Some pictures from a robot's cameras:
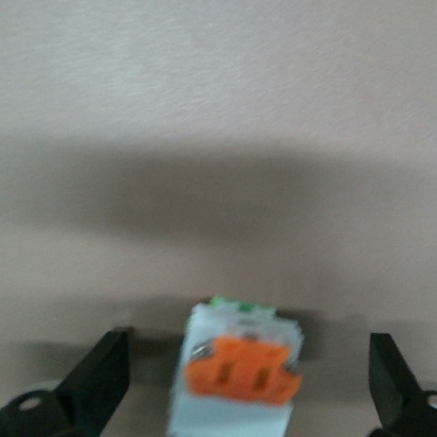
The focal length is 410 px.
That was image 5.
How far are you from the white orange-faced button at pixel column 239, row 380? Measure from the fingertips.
3 cm
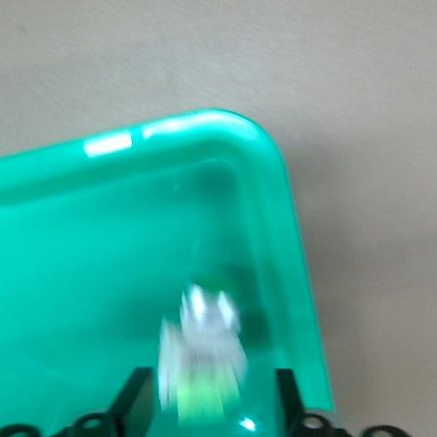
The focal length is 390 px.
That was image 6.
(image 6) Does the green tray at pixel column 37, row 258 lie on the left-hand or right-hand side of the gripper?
left
